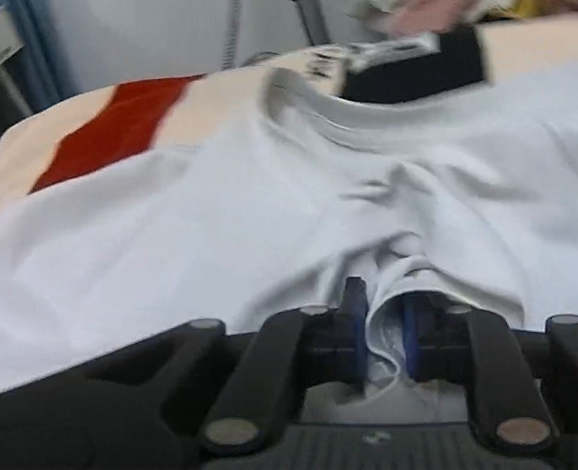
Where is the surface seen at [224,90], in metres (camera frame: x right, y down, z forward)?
(-0.045, -0.095, 0.325)

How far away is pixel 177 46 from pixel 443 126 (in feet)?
4.480

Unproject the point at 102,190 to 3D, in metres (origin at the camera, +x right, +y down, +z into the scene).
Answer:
(-0.102, -0.022, 0.257)

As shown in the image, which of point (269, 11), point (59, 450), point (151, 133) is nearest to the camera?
point (59, 450)

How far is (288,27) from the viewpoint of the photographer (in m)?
1.207

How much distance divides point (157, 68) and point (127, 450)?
61.41 inches

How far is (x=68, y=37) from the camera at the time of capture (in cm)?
144.4

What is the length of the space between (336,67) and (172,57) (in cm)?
127.4

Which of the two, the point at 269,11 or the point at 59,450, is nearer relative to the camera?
the point at 59,450

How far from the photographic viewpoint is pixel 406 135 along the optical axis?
8.84 inches

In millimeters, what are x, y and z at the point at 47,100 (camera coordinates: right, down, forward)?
(-814, -405, 1470)

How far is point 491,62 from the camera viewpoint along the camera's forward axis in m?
0.253

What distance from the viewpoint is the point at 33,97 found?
1.444 metres

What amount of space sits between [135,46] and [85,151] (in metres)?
1.273

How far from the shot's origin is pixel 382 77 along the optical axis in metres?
0.282

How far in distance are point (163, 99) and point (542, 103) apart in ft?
0.843

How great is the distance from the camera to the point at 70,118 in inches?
14.56

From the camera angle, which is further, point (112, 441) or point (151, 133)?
point (151, 133)

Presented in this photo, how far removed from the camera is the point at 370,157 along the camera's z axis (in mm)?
226

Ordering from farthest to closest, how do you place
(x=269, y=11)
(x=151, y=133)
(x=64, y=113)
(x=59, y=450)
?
(x=269, y=11), (x=64, y=113), (x=151, y=133), (x=59, y=450)

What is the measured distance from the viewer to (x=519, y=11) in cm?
70.1

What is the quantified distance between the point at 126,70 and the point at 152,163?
139.3 centimetres
